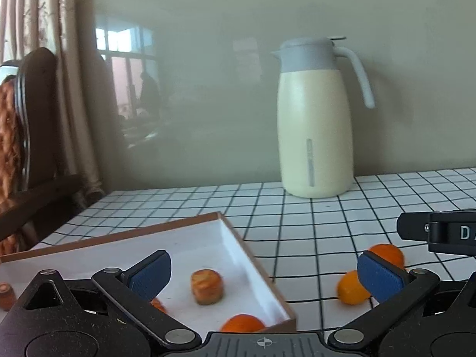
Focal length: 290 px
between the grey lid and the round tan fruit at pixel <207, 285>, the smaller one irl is the round tan fruit.
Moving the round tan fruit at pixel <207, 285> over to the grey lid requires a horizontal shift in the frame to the right.
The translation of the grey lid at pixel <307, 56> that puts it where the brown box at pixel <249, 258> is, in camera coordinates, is 81 millimeters to the left, 271 millimeters down and 165 millimeters back.
